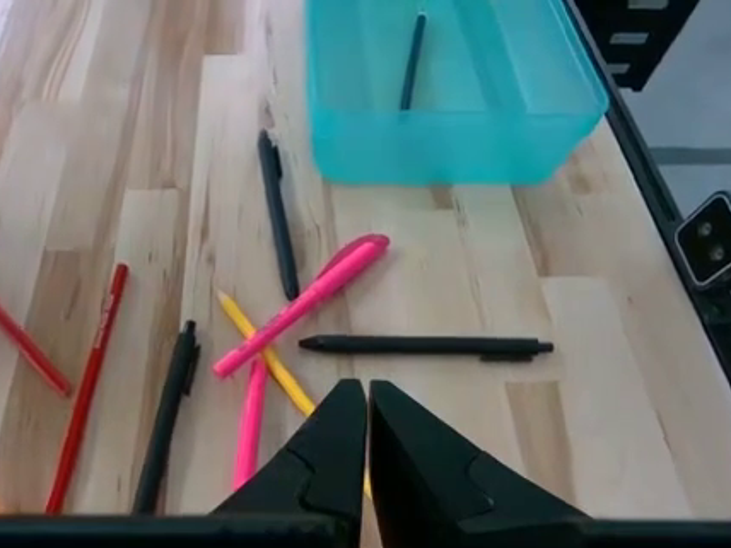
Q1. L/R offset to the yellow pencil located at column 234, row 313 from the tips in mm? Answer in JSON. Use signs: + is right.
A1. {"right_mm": -62}

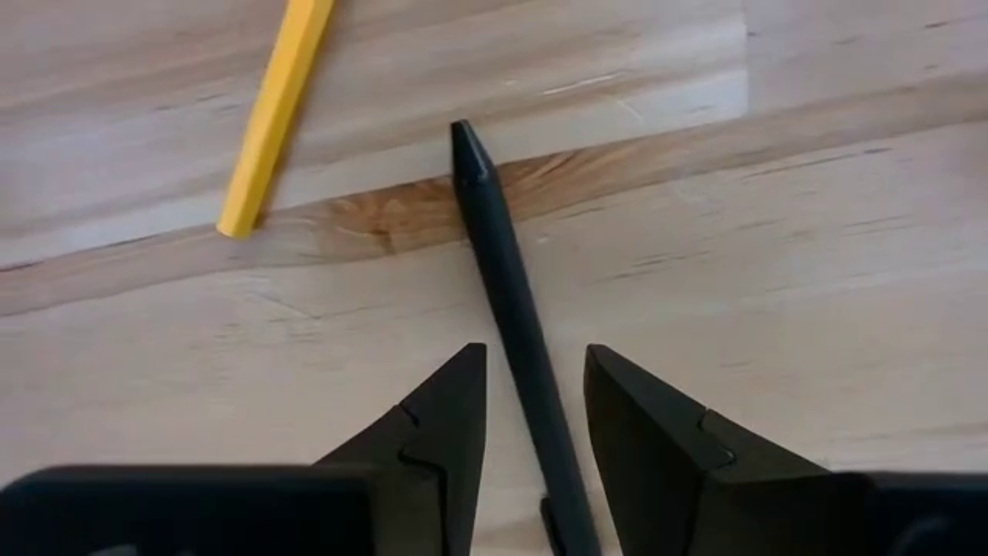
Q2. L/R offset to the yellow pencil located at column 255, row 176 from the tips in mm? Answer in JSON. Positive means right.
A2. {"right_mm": -61}

